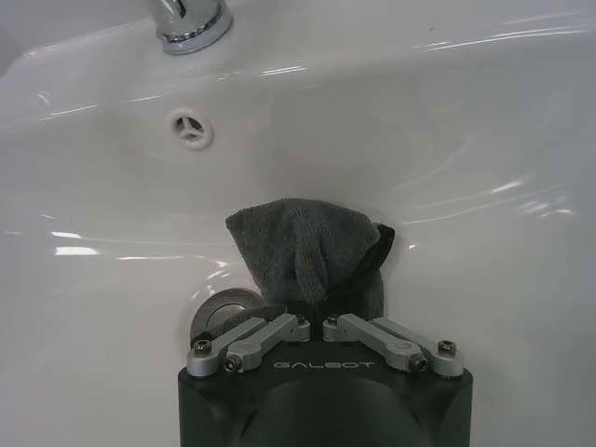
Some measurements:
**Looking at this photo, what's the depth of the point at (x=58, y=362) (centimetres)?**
28.2

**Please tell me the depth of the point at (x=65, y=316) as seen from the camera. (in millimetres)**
294

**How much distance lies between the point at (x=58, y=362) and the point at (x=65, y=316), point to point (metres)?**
0.036

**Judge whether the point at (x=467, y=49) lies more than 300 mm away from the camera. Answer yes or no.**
No

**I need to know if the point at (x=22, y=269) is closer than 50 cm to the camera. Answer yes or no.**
Yes

